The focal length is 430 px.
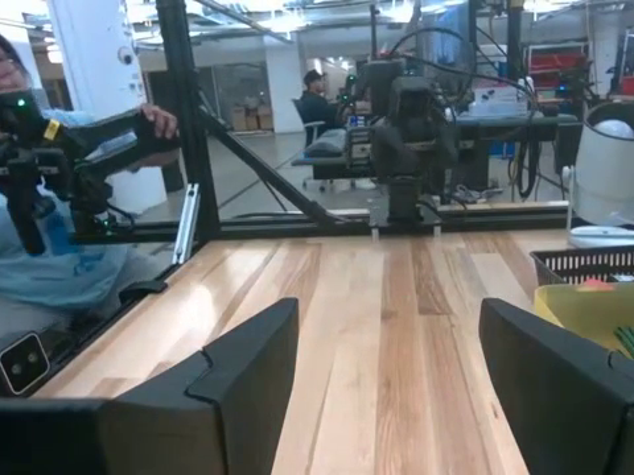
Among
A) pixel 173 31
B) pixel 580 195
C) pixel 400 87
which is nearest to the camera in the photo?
pixel 400 87

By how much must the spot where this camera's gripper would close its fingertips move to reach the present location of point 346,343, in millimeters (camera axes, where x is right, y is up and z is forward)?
(12, -91, 338)

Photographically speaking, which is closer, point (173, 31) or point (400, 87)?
point (400, 87)

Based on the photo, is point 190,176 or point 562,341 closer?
point 562,341

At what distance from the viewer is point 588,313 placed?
0.375 meters

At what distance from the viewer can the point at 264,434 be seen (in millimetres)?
80

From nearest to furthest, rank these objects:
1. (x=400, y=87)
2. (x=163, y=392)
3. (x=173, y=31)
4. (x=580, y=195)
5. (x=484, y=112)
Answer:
(x=163, y=392), (x=400, y=87), (x=580, y=195), (x=173, y=31), (x=484, y=112)

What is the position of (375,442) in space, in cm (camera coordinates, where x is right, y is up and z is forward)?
(4.4, -15.3, 31.7)

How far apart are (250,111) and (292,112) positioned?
45.1cm

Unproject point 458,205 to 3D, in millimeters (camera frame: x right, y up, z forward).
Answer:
(280, 64, 829)

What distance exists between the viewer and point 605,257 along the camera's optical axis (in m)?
0.481

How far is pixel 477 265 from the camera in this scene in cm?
59.9

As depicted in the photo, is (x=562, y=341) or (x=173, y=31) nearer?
(x=562, y=341)

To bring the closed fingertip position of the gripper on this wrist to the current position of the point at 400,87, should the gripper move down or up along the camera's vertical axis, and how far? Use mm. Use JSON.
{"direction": "up", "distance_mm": 215}

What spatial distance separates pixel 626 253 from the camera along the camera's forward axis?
0.478 metres

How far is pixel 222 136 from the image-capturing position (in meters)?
0.757

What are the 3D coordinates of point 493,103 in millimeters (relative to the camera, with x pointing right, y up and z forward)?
(538, 409, 1270)

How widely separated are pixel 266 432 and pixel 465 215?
0.741 meters

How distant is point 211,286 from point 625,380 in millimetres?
588

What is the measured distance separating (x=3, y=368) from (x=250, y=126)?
4498 mm

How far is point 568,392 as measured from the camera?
0.068m

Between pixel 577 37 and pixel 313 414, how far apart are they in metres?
5.359

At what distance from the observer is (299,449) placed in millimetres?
319

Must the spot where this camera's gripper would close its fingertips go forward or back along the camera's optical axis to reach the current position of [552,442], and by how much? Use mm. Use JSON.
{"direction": "back", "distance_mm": 35}

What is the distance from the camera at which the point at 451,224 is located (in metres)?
0.743

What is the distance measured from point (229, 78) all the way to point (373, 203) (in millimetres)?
4211

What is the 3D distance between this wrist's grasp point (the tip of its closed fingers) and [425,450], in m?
0.245
